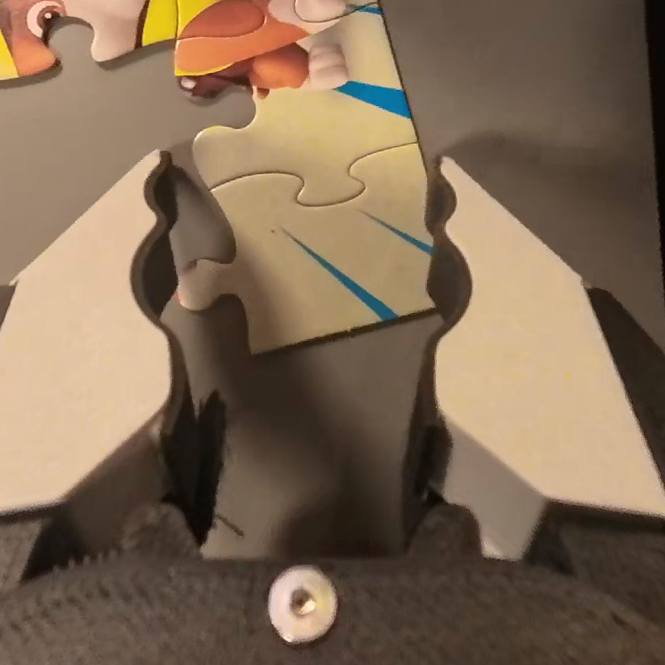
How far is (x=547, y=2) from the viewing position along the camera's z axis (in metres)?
0.151

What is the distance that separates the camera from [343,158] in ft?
0.486

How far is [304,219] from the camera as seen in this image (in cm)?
14.8

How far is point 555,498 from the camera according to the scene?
6.9cm

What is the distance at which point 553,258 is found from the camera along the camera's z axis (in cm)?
10.0

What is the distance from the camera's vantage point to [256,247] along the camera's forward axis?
0.483 ft

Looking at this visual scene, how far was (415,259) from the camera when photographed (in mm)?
151

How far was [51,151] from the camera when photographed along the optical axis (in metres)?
0.141
